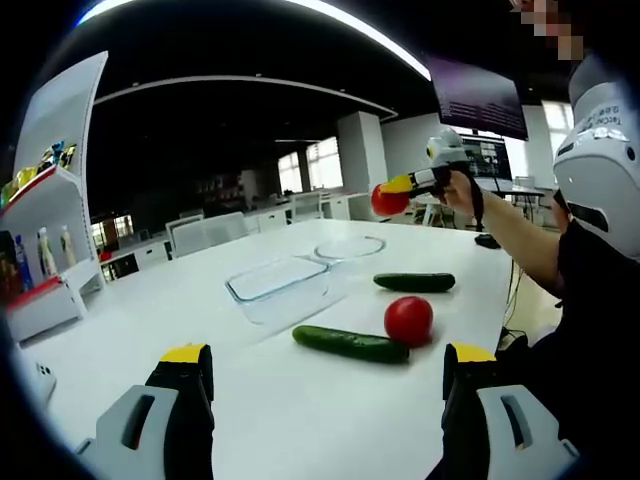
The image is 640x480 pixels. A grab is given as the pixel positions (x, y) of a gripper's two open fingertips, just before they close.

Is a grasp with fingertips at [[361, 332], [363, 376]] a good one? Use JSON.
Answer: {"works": true}

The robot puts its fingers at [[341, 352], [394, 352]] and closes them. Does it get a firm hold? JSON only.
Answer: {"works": false, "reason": "too_narrow"}

